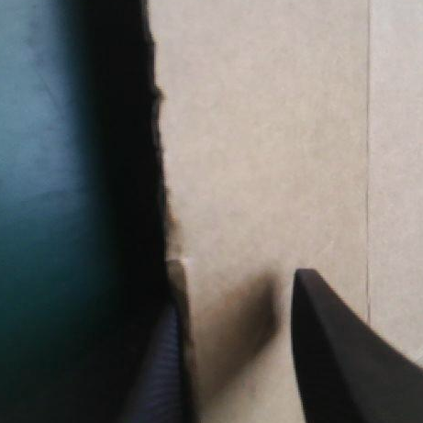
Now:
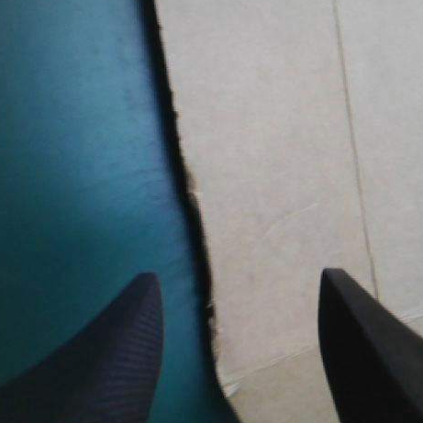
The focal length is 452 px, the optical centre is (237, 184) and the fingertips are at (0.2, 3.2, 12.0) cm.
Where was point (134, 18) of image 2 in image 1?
out of view
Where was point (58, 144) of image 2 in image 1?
out of view
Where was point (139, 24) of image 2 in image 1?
out of view
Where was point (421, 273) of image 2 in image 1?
[413, 310]
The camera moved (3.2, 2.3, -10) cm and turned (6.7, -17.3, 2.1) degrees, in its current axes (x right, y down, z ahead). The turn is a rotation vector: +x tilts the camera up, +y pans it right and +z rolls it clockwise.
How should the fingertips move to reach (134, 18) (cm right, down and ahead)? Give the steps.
Match in image 1: out of view, so can't triangulate
Depth by eye ≈ 20.5 cm
Right of the camera = (x − centre x) × depth ÷ focal length = (134 − 237) × 20.5 ÷ 452 = -4.7 cm
Down from the camera = (y − centre y) × depth ÷ focal length = (18 − 184) × 20.5 ÷ 452 = -7.5 cm
Offset = (right, down, depth) − fingertips = (-4.7, -7.5, 20.5) − (0.2, 3.2, 12.0) = (-4.9, -10.7, 8.5) cm
Would closing now pinch that exact spot? no
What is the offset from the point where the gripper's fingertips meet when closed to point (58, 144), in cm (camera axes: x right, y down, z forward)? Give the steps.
Match in image 1: out of view, so can't triangulate
Depth by eye ≈ 19.6 cm
Right of the camera = (x − centre x) × depth ÷ focal length = (58 − 237) × 19.6 ÷ 452 = -7.8 cm
Down from the camera = (y − centre y) × depth ÷ focal length = (144 − 184) × 19.6 ÷ 452 = -1.7 cm
Offset = (right, down, depth) − fingertips = (-7.8, -1.7, 19.6) − (0.2, 3.2, 12.0) = (-8.0, -4.9, 7.6) cm
Would closing now pinch that exact spot? no
